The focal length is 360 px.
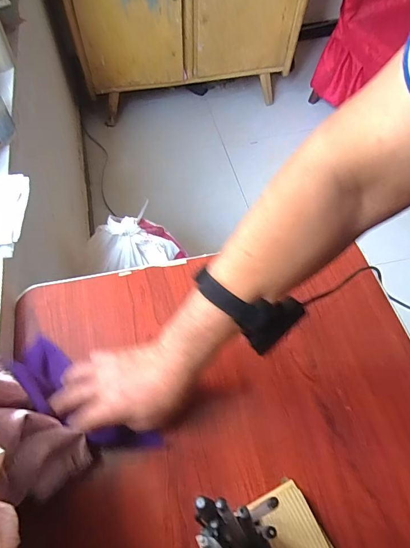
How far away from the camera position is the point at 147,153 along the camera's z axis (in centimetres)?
192.2

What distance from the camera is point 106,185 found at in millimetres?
1882

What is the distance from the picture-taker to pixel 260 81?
193.5 centimetres

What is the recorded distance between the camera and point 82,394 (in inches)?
16.21

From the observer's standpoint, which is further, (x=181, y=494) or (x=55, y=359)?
(x=55, y=359)

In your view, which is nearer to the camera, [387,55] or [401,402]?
[401,402]

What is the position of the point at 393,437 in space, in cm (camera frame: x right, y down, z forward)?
(22.7, 20.0, 46.3)

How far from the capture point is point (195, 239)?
213.1 cm

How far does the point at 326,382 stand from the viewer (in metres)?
0.492

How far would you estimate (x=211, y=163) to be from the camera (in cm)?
206.1

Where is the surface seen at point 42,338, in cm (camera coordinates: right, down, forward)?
(-23.5, 9.3, 50.1)

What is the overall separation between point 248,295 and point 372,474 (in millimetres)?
282

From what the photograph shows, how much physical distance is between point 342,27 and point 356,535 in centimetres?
190.8

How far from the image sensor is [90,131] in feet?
5.728

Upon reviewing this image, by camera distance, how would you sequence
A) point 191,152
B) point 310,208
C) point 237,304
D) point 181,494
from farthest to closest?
1. point 191,152
2. point 181,494
3. point 237,304
4. point 310,208

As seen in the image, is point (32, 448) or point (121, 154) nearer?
point (32, 448)

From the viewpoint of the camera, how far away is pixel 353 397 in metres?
0.485

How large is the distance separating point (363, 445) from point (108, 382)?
0.315 m

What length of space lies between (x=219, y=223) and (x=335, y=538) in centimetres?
187.2

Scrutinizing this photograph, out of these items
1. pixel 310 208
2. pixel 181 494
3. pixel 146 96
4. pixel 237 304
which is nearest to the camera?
pixel 310 208

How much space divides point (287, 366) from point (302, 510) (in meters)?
0.164

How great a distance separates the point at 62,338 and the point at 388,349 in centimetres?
45.8

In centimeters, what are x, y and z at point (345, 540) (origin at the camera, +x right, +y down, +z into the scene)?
(14.8, 28.6, 40.1)
